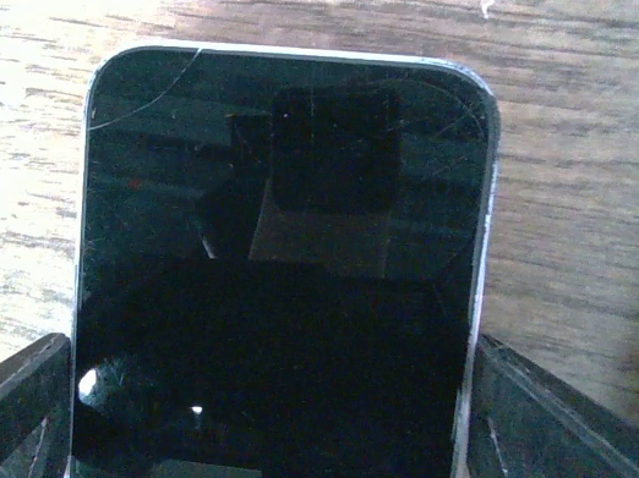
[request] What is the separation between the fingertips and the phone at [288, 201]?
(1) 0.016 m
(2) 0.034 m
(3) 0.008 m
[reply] (2) 0.034 m
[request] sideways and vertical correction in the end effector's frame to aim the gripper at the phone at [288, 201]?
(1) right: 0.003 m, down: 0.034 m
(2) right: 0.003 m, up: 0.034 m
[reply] (2) right: 0.003 m, up: 0.034 m
